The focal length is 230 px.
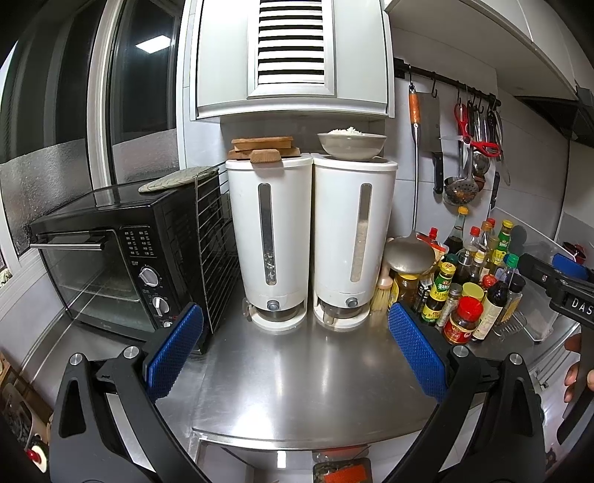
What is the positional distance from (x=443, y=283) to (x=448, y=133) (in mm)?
401

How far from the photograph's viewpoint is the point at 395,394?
0.35m

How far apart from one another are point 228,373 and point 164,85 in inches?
33.42

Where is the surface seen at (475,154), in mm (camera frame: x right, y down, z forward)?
(494, -236, 458)

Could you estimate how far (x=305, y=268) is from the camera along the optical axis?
49.3 cm

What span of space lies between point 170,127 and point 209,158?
191mm

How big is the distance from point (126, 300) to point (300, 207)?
1.374 feet

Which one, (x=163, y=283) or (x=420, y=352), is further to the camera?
(x=163, y=283)

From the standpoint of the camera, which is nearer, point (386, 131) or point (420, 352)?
point (420, 352)

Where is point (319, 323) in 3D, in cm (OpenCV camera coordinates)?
(5.6, 21.2, 54.8)

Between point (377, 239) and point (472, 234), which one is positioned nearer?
point (377, 239)

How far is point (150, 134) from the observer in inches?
24.19

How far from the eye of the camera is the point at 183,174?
46.8 centimetres

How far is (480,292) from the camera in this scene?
0.44 m

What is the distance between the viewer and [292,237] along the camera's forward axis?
0.42 metres

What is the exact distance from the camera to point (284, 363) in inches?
17.22

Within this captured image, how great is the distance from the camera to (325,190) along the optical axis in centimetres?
41.0
